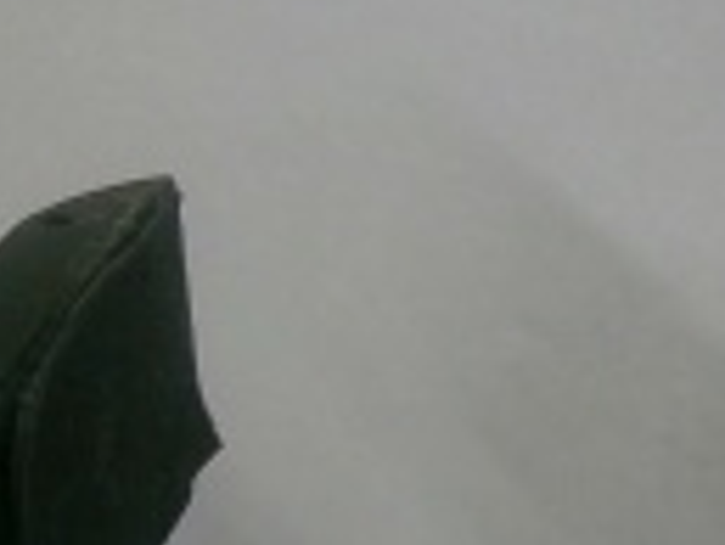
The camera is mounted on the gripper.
How much more depth does point (255, 407) have than point (19, 480)?
Answer:
~2.9 inches
How far from the camera would you say point (368, 165) is?
Answer:
~6.1 inches
Distance of point (334, 30) relative to point (587, 486)?
Answer:
~2.9 inches
Along the viewing direction, how far away is point (587, 452)?
Answer:
~5.1 inches
Find the depth of point (598, 210).
Answer:
~5.6 inches
Report the depth value at point (334, 30).
Answer:
~6.6 inches
Length of the straight line joining point (587, 452) and point (598, 210)?
Answer:
~1.2 inches
Can you tell how far point (587, 486) is from the camera?
Answer:
~5.0 inches
